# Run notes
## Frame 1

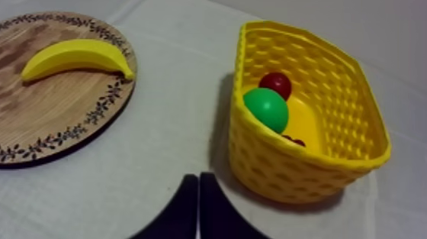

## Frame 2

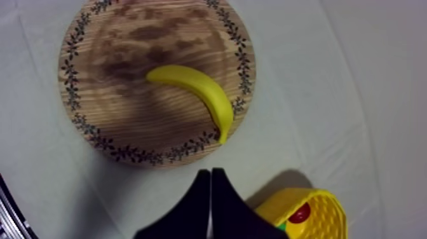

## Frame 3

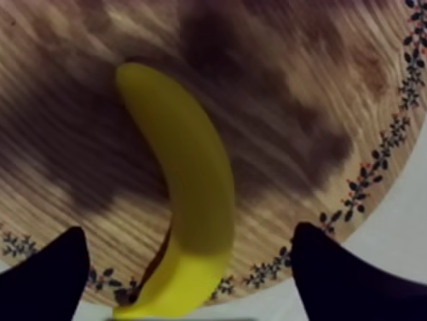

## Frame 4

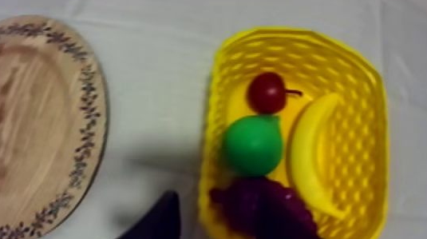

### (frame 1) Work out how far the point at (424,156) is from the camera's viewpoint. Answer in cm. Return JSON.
{"answer_cm": 45}

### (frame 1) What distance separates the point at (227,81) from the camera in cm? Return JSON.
{"answer_cm": 43}

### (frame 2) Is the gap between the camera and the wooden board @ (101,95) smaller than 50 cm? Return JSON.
{"answer": true}

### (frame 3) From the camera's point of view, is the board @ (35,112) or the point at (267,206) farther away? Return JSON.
{"answer": "point at (267,206)"}

